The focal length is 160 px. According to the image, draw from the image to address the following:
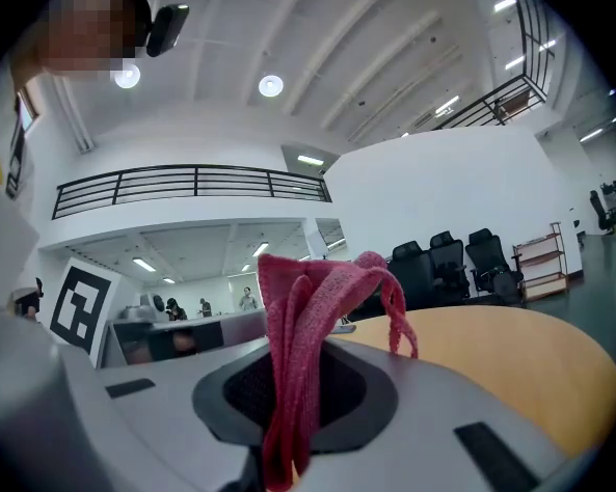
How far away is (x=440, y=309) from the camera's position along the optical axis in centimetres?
58.6

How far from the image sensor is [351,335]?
0.647 meters

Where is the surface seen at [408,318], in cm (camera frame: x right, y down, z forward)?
(48.6, 33.4, 64.2)

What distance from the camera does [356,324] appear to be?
0.786 m

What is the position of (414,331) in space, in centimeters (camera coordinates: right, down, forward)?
(41.6, 31.8, 49.5)

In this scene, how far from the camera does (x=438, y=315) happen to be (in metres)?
0.547

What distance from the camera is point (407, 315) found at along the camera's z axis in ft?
2.238

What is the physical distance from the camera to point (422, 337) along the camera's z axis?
431 mm

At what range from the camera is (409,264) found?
1.792 m

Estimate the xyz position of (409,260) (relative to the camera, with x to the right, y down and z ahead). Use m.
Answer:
(1.275, 0.158, 1.799)

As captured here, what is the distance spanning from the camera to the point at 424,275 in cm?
162.1

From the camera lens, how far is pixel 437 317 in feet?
1.748
